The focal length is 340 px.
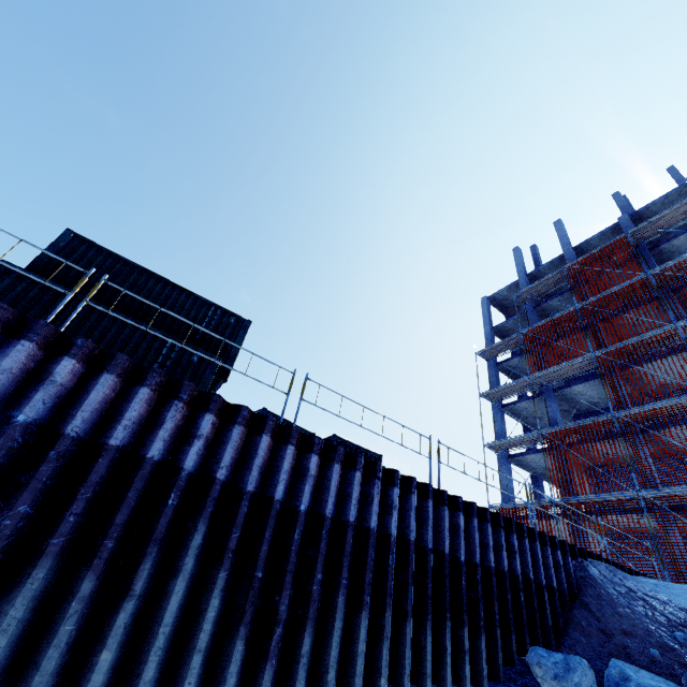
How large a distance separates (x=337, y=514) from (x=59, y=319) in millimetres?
7714

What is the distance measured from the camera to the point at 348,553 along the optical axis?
5836mm

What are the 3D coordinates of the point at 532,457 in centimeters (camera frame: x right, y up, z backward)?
(1304, -787, -2364)

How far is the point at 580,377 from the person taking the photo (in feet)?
88.3

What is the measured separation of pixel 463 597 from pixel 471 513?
1719mm

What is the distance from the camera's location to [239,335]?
12125 mm

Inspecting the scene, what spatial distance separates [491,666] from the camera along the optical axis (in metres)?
6.70

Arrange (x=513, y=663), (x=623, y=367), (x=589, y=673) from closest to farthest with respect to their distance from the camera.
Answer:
1. (x=589, y=673)
2. (x=513, y=663)
3. (x=623, y=367)

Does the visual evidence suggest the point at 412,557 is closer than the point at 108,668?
No

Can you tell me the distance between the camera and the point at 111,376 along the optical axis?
4871mm

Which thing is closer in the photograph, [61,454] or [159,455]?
[61,454]

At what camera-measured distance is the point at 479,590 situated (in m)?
7.16

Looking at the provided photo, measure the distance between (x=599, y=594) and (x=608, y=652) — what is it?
1.59 m

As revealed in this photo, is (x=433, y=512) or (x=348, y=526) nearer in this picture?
(x=348, y=526)

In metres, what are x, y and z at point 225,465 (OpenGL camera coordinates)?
(-1.80, -1.87, -5.27)

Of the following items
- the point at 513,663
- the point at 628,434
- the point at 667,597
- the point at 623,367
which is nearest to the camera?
the point at 513,663

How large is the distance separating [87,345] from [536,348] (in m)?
28.4

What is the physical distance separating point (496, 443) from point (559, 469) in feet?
14.2

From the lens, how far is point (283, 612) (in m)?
4.91

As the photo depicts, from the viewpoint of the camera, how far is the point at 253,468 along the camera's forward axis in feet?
18.0

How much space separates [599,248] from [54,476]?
29963mm

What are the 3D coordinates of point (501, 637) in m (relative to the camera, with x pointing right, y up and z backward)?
(3.31, -6.14, -7.18)

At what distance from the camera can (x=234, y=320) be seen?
12.3m
